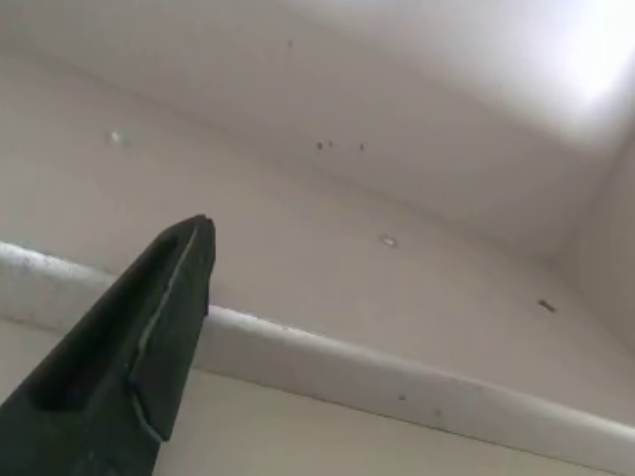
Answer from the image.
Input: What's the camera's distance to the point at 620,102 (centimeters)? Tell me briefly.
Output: In camera coordinates, the point at 620,102 has a depth of 25.2 centimetres.
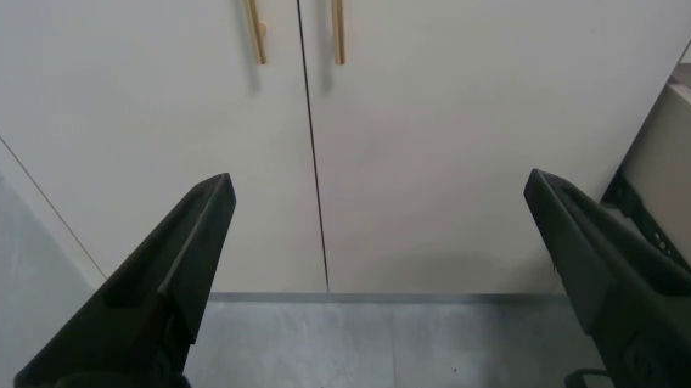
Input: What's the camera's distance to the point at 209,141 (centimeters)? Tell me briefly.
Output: In camera coordinates, the point at 209,141 has a depth of 50.9 centimetres.
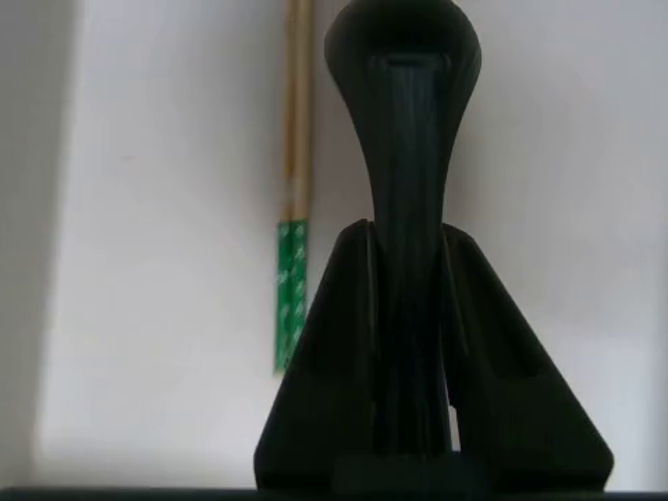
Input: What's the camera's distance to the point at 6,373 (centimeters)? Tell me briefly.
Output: In camera coordinates, the point at 6,373 has a depth of 22.0 centimetres.
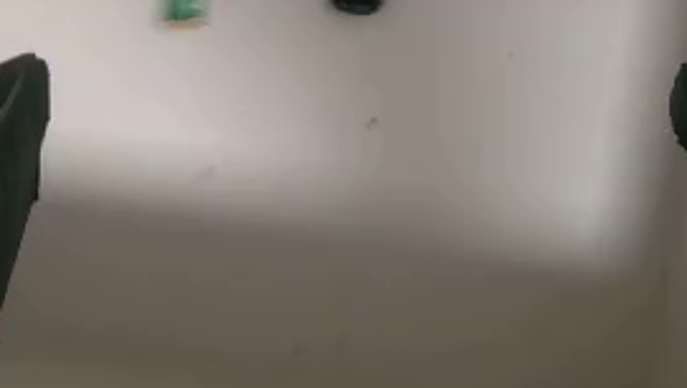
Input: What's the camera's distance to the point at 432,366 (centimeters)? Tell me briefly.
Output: In camera coordinates, the point at 432,366 has a depth of 34.5 centimetres.
